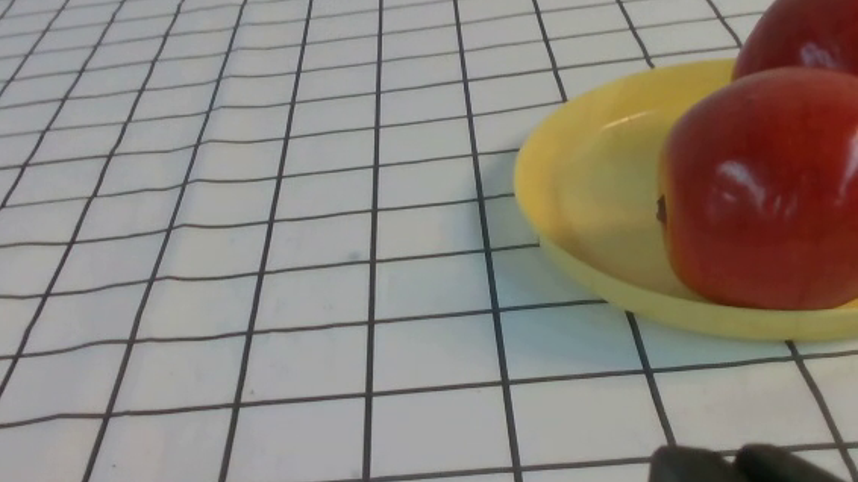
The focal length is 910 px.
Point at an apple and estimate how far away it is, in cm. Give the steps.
Location: (767, 190)
Edge pixels: (757, 71), (757, 308)
Apparent span = 308 − 71 = 237 px
Actual span ≈ 7.4 cm
Depth = focal length × actual span / apparent span = 910 × 7.4 / 237 = 28.4 cm
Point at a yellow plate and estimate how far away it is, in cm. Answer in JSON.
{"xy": [578, 190], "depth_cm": 39.6}
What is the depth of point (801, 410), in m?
0.285
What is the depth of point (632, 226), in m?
0.370
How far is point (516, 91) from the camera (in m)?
0.483
